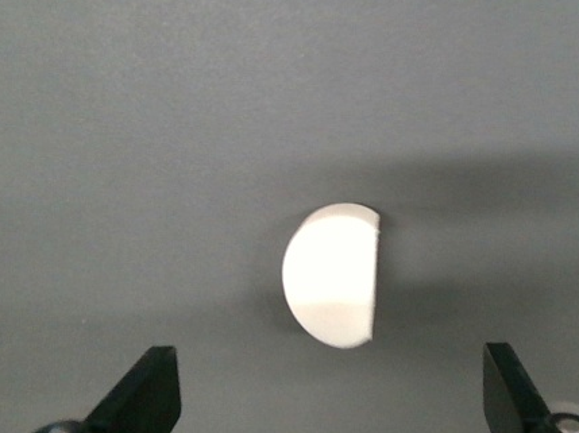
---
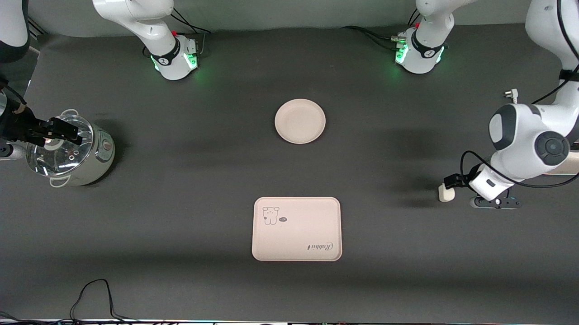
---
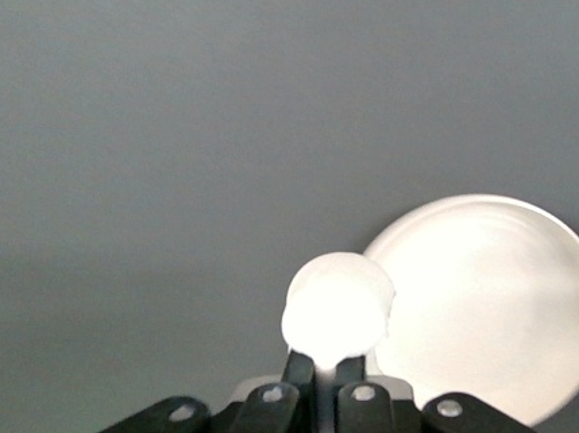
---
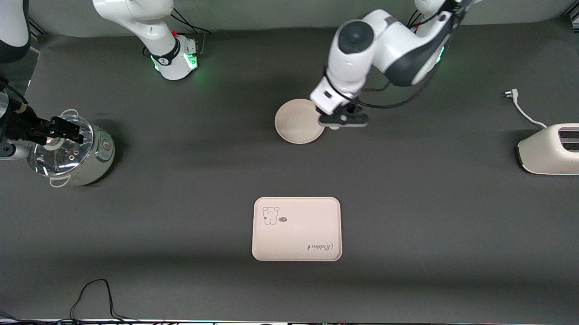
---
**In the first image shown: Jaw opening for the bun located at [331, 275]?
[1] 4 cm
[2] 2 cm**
[1]

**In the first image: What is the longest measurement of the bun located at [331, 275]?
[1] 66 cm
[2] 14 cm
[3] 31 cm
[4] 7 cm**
[4]

